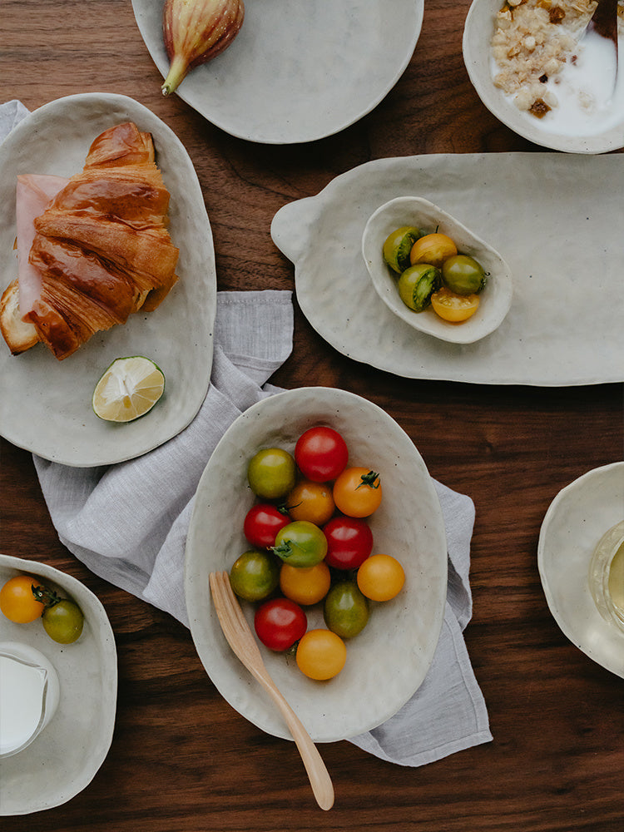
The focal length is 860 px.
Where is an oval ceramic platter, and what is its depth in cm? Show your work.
Pixel: (393, 532)
Opposite edges: (308, 388), (340, 737)
Size in pixels = sqrt((340 - 308)^2 + (737 - 388)^2) = 350 px
Actual size: about 20.2 cm
Depth = focal length * actual size / size in pixels = 860 * 20.2 / 350 = 49.6 cm
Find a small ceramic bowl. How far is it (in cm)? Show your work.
Pixel: (465, 246)
Opposite edges: (373, 213), (498, 324)
Size in pixels = sqrt((498 - 373)^2 + (324 - 213)^2) = 167 px
Actual size: about 9.9 cm
Depth = focal length * actual size / size in pixels = 860 * 9.9 / 167 = 51.0 cm
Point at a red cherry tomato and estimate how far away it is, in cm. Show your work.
Pixel: (347, 542)
Opposite edges: (344, 568), (349, 517)
Size in pixels = sqrt((349 - 344)^2 + (568 - 517)^2) = 51 px
Actual size: about 2.9 cm
Depth = focal length * actual size / size in pixels = 860 * 2.9 / 51 = 48.9 cm
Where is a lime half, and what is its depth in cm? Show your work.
Pixel: (128, 389)
Opposite edges: (96, 414), (158, 367)
Size in pixels = sqrt((158 - 96)^2 + (414 - 367)^2) = 78 px
Actual size: about 4.7 cm
Depth = focal length * actual size / size in pixels = 860 * 4.7 / 78 = 51.8 cm
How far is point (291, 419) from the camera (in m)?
0.503
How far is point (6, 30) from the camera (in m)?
0.524
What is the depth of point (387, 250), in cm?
50.9
